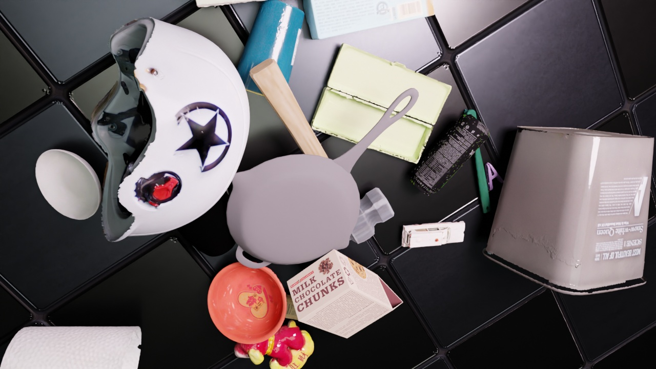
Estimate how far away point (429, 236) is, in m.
0.78
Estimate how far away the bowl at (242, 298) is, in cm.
75.1
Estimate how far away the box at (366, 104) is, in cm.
71.4
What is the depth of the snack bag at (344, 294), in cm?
76.9
